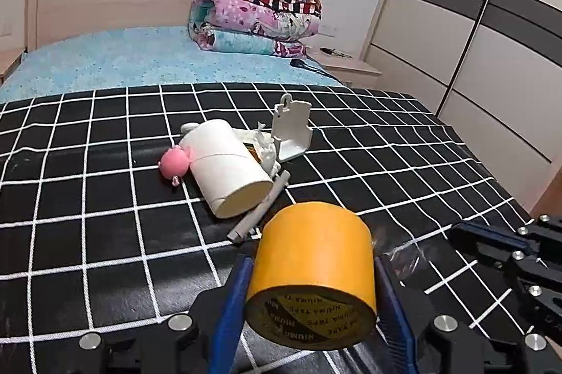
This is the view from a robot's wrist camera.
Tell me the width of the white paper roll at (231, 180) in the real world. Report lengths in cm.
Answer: 5.2 cm.
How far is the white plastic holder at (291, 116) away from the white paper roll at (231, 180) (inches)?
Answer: 4.8 in.
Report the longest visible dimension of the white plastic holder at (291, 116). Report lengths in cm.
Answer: 6.8 cm.
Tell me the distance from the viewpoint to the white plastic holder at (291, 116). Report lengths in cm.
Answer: 33.5 cm.
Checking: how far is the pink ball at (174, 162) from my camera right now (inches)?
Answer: 10.2 in.
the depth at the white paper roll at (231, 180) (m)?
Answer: 0.246 m.
